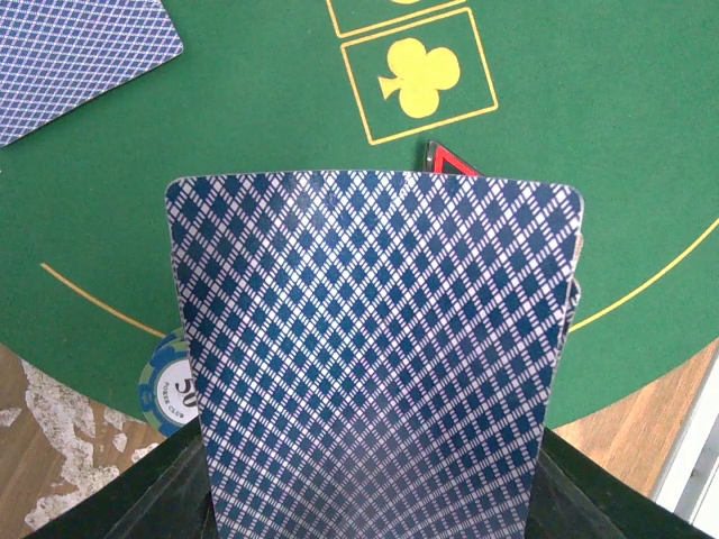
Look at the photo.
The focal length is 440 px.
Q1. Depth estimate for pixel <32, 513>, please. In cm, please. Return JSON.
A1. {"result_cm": 18.3}

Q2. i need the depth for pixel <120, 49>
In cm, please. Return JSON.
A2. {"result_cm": 17.4}

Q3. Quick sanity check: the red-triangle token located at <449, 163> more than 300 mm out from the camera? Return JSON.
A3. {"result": false}

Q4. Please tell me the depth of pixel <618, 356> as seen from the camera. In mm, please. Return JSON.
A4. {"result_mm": 185}

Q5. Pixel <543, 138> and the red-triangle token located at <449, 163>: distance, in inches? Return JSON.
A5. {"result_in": 1.8}

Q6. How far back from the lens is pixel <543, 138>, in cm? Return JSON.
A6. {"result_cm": 18.1}

